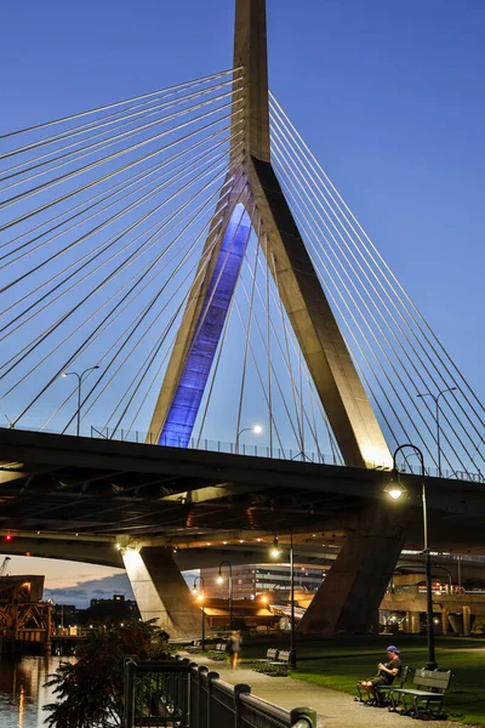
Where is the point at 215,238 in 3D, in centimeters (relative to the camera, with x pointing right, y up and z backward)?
(-146, 670, -5400)

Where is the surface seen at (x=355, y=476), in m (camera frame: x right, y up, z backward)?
(5.41, -5.36, -48.28)

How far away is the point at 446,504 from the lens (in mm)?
54531

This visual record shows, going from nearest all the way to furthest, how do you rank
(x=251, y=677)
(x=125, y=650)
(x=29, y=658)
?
(x=125, y=650) < (x=251, y=677) < (x=29, y=658)

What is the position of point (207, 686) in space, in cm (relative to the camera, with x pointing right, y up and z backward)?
(-36, -338, -1061)

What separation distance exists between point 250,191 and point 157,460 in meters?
16.8

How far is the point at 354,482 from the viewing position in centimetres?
4941

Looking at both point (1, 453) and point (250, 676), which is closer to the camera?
point (250, 676)

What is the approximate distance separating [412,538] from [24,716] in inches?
1800

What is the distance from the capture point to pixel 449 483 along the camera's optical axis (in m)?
53.6

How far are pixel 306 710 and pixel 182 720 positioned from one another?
933 centimetres

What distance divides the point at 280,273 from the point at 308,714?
44.9m

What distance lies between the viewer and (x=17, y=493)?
46594 millimetres

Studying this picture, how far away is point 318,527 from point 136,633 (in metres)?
41.1

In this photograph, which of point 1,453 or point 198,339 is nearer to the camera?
point 1,453

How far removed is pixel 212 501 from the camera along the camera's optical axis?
51812mm

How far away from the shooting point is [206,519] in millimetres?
62594

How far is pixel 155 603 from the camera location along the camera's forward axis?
73312 mm

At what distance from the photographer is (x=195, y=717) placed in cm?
1232

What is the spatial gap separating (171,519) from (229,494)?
13.4 metres

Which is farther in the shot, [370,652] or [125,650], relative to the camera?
[370,652]

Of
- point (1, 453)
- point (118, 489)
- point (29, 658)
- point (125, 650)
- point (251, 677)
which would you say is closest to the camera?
point (125, 650)

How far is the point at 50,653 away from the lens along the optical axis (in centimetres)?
7869
